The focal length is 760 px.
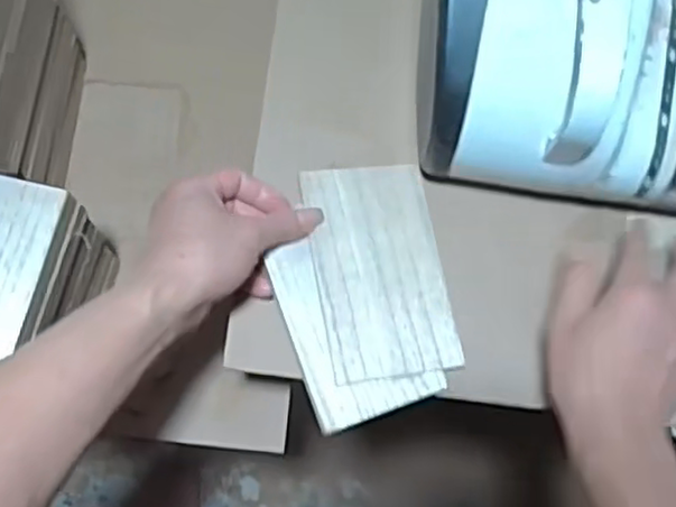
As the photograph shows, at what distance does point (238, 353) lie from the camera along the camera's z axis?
67.7cm

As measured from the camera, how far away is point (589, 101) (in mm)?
472

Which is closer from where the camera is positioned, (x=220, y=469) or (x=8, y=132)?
(x=8, y=132)

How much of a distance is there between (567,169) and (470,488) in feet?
2.92

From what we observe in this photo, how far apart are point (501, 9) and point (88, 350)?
1.086ft

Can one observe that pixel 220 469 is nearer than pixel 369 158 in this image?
No

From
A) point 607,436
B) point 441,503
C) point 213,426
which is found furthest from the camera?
point 441,503

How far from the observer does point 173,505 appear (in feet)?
4.23

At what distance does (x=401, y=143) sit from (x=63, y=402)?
13.10 inches

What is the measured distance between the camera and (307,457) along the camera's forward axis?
138.5 cm

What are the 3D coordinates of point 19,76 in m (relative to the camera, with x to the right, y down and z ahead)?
(-0.256, -0.142, 0.590)

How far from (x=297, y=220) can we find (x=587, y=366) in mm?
217

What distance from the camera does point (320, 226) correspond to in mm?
558

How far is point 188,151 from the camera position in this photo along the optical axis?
746 millimetres

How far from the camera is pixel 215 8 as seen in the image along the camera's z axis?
76.3 centimetres

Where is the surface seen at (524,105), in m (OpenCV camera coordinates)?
(0.124, -0.099, 0.508)

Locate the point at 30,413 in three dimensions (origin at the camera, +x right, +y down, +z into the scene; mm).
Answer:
(-160, 83, 391)

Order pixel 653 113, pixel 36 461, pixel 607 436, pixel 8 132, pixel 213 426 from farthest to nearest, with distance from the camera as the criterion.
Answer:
pixel 213 426, pixel 8 132, pixel 653 113, pixel 607 436, pixel 36 461

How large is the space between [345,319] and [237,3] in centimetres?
38.4

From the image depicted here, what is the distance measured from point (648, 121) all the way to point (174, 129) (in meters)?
0.44

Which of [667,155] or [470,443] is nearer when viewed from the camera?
[667,155]

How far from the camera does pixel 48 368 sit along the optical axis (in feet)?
1.32

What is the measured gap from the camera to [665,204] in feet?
1.82
